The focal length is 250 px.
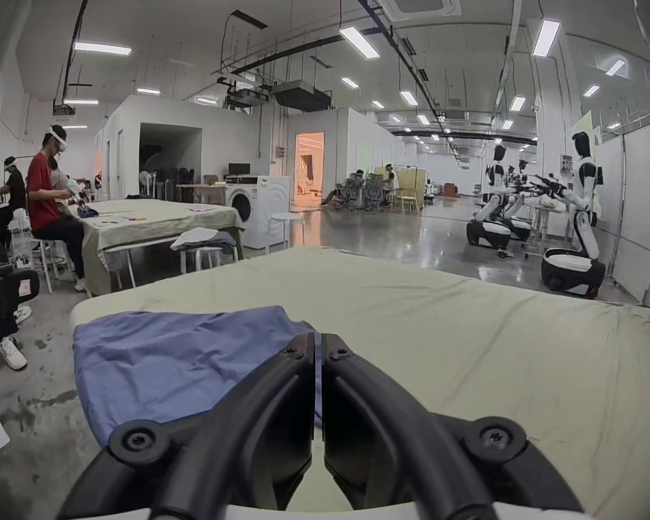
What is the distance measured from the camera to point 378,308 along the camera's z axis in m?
0.721

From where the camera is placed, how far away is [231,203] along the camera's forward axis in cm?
288.0

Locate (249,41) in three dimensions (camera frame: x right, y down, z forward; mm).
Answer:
(-2241, -6498, 5417)

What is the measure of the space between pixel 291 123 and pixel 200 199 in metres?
5.954

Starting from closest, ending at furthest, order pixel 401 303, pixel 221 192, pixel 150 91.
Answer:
pixel 401 303, pixel 221 192, pixel 150 91

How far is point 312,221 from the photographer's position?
5.238 meters

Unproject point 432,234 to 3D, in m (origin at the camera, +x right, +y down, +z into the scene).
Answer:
(2.015, -0.435, 4.428)

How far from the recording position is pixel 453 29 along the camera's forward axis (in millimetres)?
4124

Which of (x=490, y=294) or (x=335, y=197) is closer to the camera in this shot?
(x=490, y=294)

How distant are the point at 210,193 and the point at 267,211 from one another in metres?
1.003

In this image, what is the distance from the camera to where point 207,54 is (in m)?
5.681

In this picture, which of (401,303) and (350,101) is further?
(350,101)

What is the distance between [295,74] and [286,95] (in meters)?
1.843

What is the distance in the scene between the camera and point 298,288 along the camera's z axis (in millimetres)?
840

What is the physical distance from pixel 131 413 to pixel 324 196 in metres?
7.936

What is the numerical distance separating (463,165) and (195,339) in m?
9.073

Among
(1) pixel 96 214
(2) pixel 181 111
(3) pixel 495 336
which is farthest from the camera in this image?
(2) pixel 181 111

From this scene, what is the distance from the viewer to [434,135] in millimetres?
7504

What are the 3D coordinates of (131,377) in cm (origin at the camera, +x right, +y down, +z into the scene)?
(-35.2, 23.0, 34.7)

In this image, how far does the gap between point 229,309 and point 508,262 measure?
3.380m

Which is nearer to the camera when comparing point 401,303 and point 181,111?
point 401,303

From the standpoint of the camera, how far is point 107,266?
1.093 m

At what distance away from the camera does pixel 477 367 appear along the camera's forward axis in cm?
45.5
